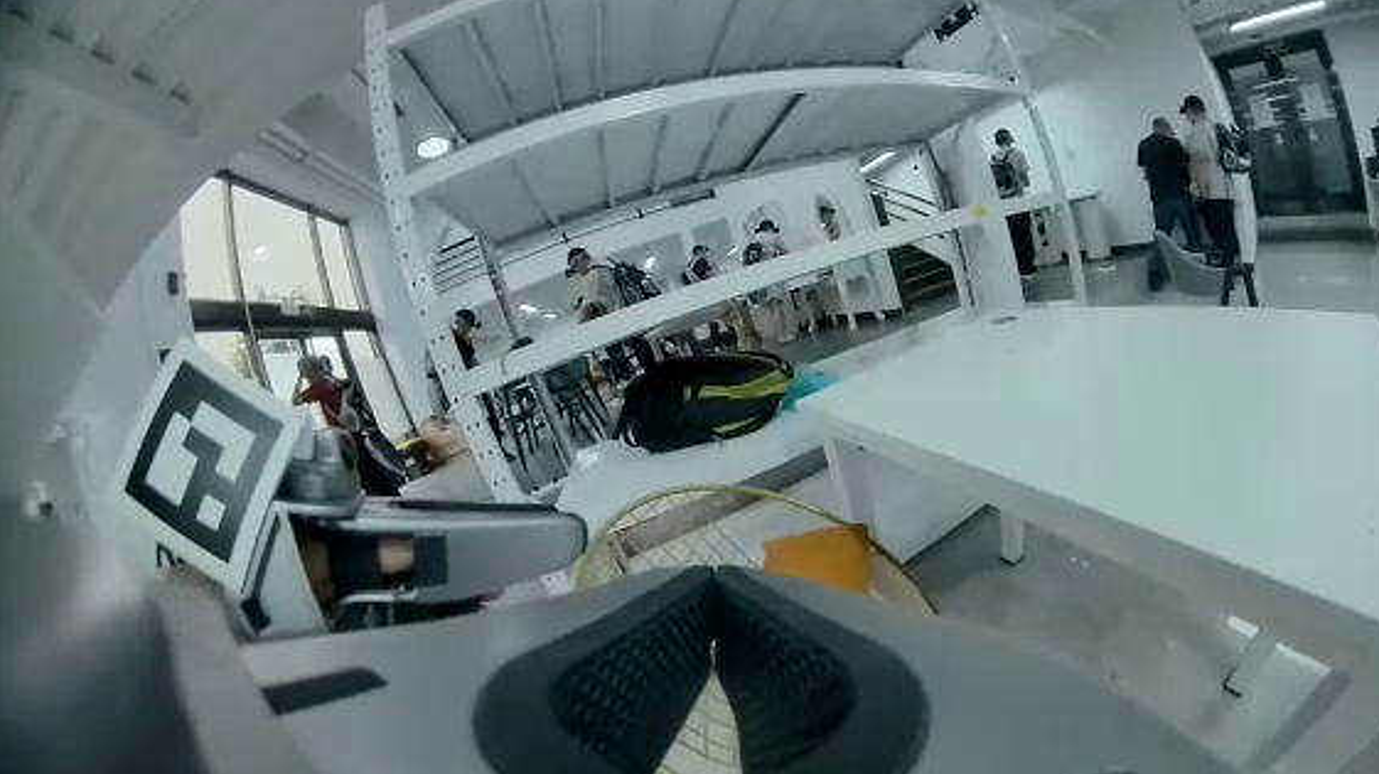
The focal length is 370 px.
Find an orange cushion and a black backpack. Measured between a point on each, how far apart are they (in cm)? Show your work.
Orange cushion: at (832, 556), depth ≈ 55.3 cm
Black backpack: at (684, 401), depth ≈ 90.2 cm
Gap across the image ≈ 36.0 cm
Depth gap = 90.2 - 55.3 = 34.9 cm
Straight-line distance = √(gap across the image² + depth gap²) = √(36.0² + 34.9²) = 50.1 cm
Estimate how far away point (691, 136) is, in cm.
89.6
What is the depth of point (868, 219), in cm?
347.0
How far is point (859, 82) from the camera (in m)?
0.749
